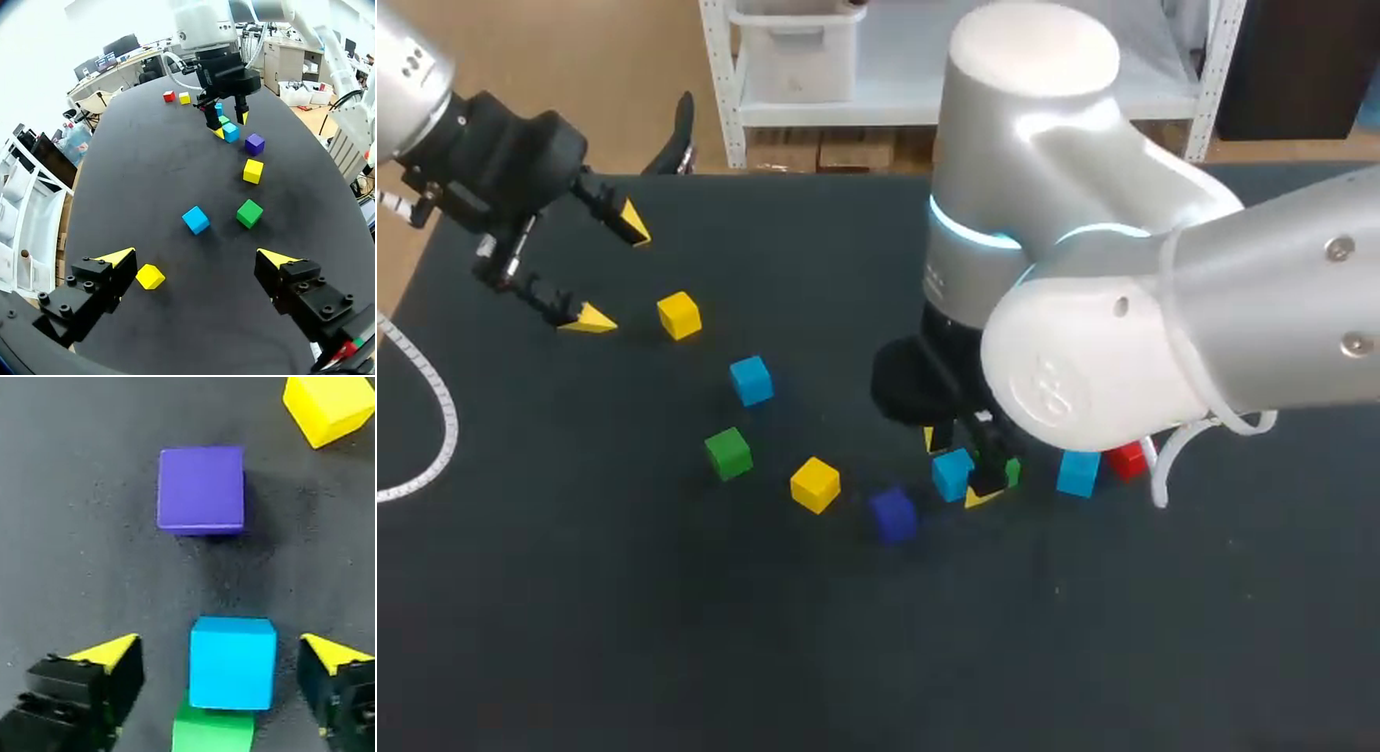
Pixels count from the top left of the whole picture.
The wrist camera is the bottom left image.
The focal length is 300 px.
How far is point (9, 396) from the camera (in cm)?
14.2
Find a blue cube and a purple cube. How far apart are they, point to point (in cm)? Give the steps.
Blue cube: pixel (232, 664), depth ≈ 9.4 cm
Purple cube: pixel (201, 489), depth ≈ 10.1 cm
Gap in the image plane ≈ 6.0 cm
Depth gap = 10.1 − 9.4 = 0.7 cm
Distance = √(gap in the image plane² + depth gap²) = √(6.0² + 0.7²) = 6.0 cm
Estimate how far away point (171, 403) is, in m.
0.137
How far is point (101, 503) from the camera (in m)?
0.132
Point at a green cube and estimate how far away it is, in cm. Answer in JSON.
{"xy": [214, 744], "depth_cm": 9.1}
